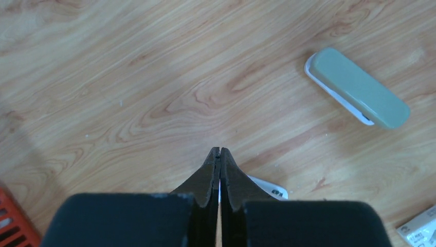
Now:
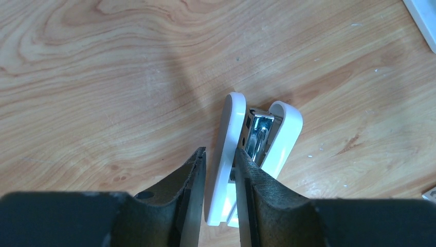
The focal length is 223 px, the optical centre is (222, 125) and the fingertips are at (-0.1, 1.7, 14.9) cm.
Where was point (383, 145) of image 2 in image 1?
[347, 186]
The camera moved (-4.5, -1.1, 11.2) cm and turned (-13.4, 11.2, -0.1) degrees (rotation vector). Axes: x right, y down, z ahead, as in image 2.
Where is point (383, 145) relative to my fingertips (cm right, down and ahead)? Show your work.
Match in image 1: (347, 186)
Lens distortion: small
Corrected for the turn = (347, 186) rotated by (13.4, -11.2, 0.1) degrees = (292, 130)
Disparity in x = 292 - 383 = -91 px
Pixels from centre = 292 - 222 = 70 px
Depth = (focal length · move right - pixels from centre · move ahead) / disparity = (223 · (-4.5) - 70 · 11.2) / (-91) = (-1003.5 - 784) / (-91) = -1787.5 / (-91) = 19.6 cm
Right of the camera ≈ 14.4 cm
Down from the camera ≈ 1.8 cm
From the fingertips = (right, down, depth) - fingertips = (14.4, 1.8, 19.6) - (-0.1, 1.7, 14.9) = (14.5, 0.1, 4.7) cm
Between the fingers? no
